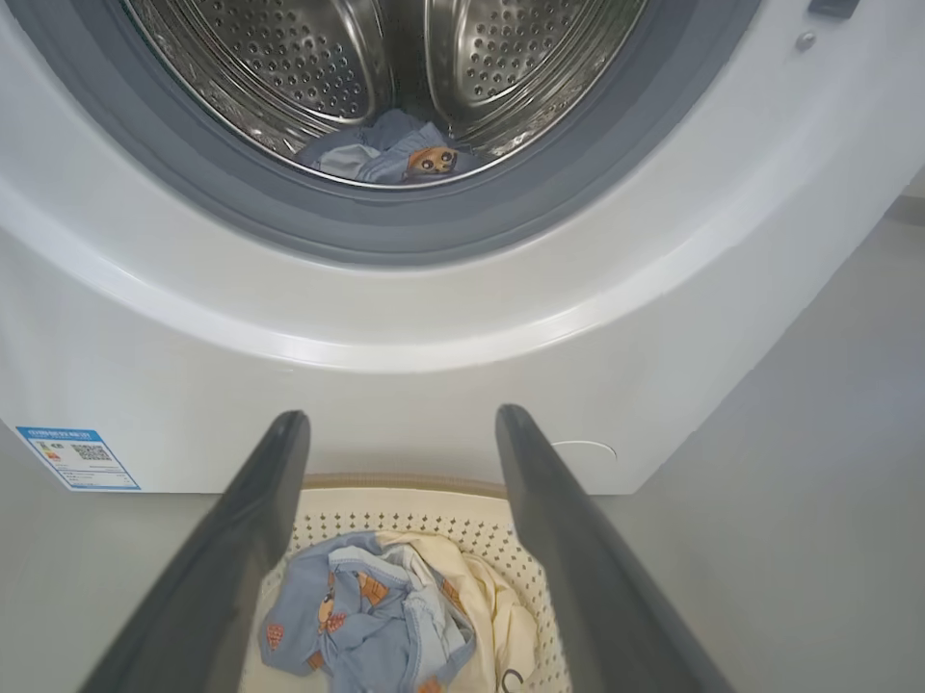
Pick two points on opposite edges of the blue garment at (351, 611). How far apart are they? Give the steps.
Actual span: about 15.8 cm
Opposite edges: (283, 583), (467, 659)
Apparent span = sqrt((467 - 283)^2 + (659 - 583)^2) = 199 px
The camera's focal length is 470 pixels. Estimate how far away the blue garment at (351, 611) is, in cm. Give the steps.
Depth = focal length * actual span / apparent span = 470 * 15.8 / 199 = 37.3 cm
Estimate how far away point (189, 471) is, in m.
0.41
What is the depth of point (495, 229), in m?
0.27
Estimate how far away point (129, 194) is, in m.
0.24
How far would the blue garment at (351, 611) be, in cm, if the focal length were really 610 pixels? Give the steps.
Depth = focal length * actual span / apparent span = 610 * 15.8 / 199 = 48.4 cm
